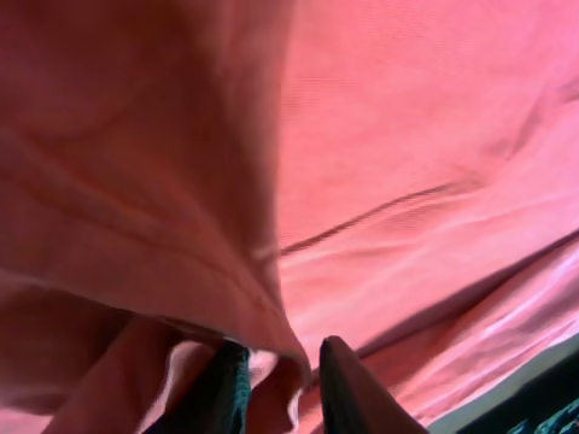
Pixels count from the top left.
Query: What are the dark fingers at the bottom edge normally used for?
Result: Gripping and holding things.
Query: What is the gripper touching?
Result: Reddish-pink fabric.
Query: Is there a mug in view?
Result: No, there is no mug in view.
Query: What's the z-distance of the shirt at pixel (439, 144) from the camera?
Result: 5.4 in.
